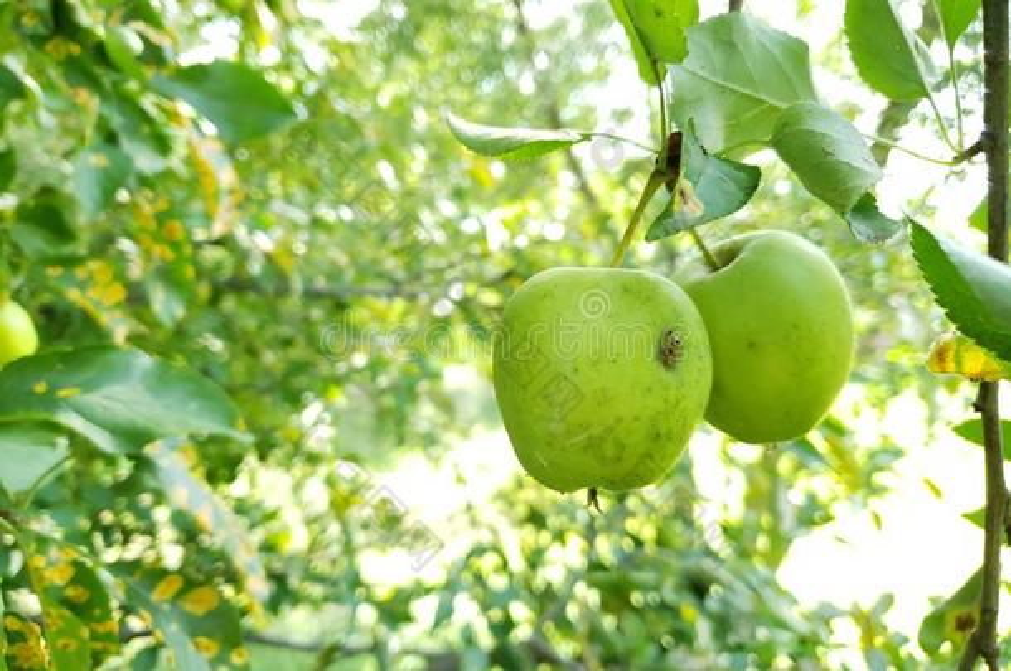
The scene depth at the leaf located at (209,516) is 61 centimeters.
The apple stem located at (638,214) appears at a camera distance of 44 centimeters.
The estimated depth of the green apple located at (600,376) from the camera is 43 centimeters.
From the lens, pixel (38,216) is about 68 centimeters away.
In this image, the depth of pixel (565,340) is roughly 43 centimeters.
Along the camera's viewing axis, pixel (653,348) is 43 centimeters out.
